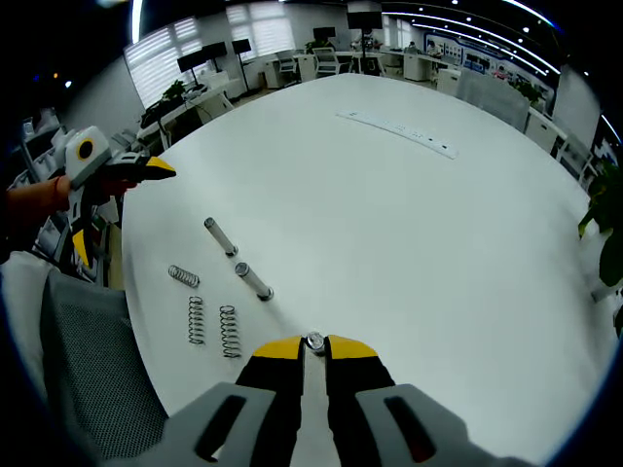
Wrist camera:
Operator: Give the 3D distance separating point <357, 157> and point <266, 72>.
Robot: roughly 4807 millimeters
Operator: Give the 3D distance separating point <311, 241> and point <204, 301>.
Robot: roughly 141 millimeters
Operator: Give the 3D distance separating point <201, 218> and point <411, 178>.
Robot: roughly 320 millimeters
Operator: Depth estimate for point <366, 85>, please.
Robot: roughly 631 millimeters
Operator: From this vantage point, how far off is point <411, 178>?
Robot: roughly 270 millimeters
